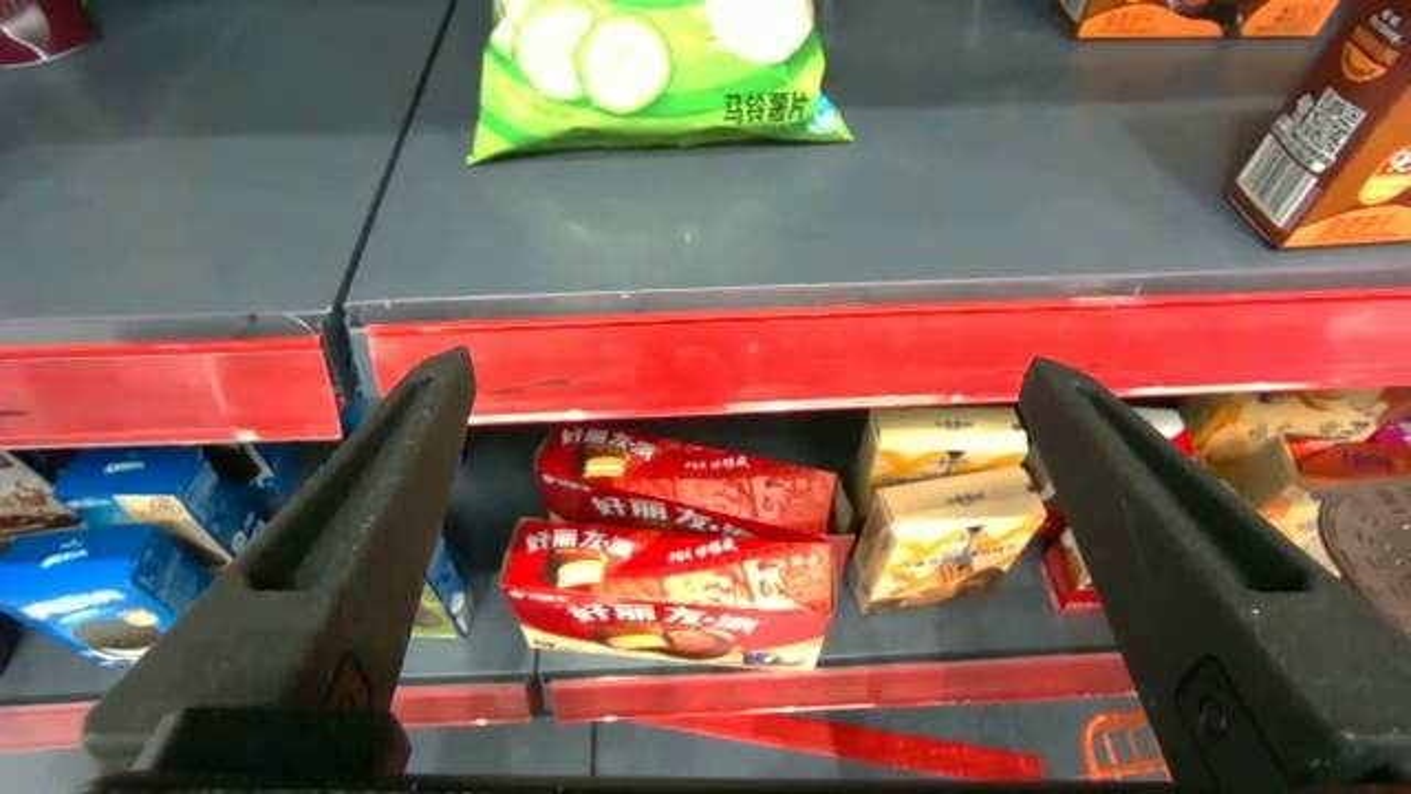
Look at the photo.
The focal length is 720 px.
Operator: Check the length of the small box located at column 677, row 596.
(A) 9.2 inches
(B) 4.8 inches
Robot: A
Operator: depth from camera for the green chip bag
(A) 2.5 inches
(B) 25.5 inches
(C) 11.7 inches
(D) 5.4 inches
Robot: C
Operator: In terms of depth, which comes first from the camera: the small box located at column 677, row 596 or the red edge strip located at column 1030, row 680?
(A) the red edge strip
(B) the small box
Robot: B
